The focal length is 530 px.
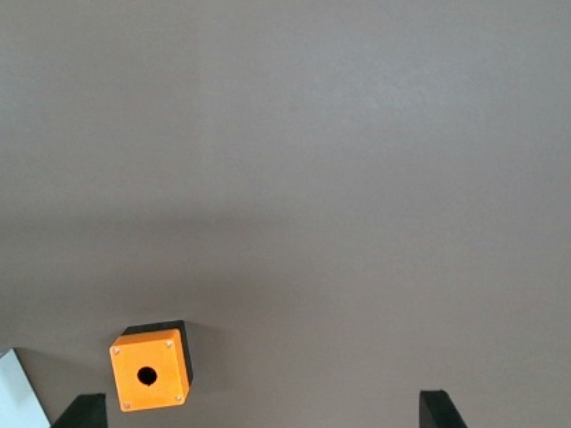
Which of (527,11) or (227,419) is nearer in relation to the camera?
(527,11)

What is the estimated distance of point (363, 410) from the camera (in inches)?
25.84

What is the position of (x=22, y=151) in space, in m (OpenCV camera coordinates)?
(-0.301, -0.072, 0.612)

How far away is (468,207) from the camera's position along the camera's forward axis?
0.617m

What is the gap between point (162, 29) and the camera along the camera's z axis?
590 millimetres

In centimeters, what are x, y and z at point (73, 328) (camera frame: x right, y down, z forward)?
(-25.5, 13.8, 64.3)

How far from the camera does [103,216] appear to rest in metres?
0.623

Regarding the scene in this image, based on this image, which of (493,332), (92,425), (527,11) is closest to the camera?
(92,425)

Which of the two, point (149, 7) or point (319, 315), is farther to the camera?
point (319, 315)

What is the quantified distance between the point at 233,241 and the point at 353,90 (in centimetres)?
22.2

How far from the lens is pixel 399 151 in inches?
23.92

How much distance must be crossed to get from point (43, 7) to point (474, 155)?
0.514 metres

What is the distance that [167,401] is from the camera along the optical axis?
1.937 ft

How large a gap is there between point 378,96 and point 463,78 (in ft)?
0.324

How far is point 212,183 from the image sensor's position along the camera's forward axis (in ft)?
2.020

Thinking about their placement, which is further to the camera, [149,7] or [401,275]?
[401,275]

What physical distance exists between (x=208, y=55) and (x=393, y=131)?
0.226 meters

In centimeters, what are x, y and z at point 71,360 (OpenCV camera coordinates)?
(-25.9, 17.8, 64.8)

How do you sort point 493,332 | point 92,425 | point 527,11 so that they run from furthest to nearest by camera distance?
point 493,332, point 527,11, point 92,425

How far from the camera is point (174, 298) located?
2.087ft

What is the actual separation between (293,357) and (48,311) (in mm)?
299

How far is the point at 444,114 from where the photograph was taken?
60.1 cm

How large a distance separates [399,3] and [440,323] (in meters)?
0.377
